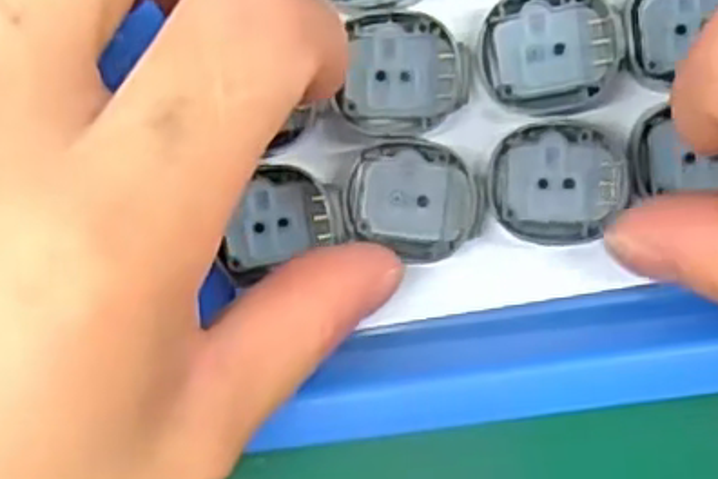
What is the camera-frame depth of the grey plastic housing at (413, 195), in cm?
21.2
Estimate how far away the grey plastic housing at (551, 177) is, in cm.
20.9
